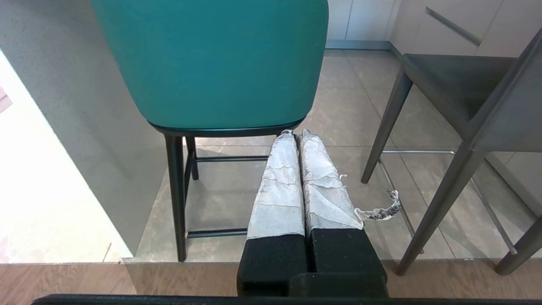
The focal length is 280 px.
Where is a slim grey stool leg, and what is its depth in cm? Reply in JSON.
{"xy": [403, 83], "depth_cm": 86.1}
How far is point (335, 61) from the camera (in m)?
2.118
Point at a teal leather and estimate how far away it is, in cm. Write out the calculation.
Position in the image: (219, 57)
Opposite edges: (117, 64), (321, 64)
Size in the image = 321 - 117 = 204 px
Physical size ≈ 34.3 cm
Depth = focal length * physical size / size in the image = 280 * 34.3 / 204 = 47.1 cm
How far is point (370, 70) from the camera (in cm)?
201.8
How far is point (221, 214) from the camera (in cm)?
105.6
